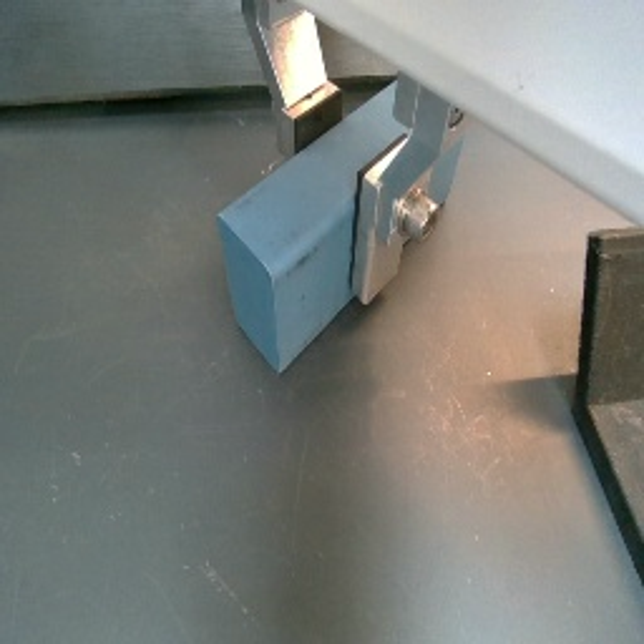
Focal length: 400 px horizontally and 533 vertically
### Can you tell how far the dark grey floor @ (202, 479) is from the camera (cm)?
I'd say 11.8 centimetres.

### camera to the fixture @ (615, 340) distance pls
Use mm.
Maybe 120 millimetres.

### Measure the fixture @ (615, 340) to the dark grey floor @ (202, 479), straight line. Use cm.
About 13.0 centimetres.

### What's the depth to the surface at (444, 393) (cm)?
About 13.3 centimetres.

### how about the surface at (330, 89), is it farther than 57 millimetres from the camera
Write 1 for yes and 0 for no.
1

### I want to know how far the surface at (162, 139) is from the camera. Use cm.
It's 19.7 centimetres away.

